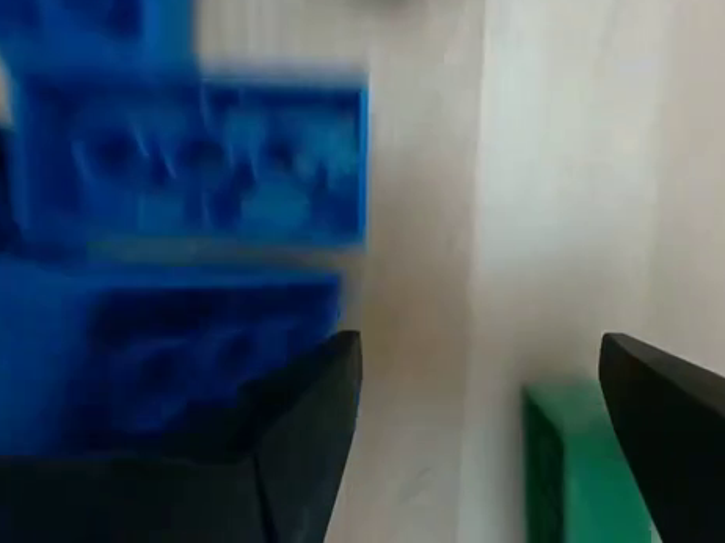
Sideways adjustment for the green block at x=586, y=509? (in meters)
0.017 m right

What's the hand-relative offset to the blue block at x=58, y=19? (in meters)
0.074 m left, 0.064 m up, 0.002 m back

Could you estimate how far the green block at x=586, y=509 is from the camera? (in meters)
0.093 m

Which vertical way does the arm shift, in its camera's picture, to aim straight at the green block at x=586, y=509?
down

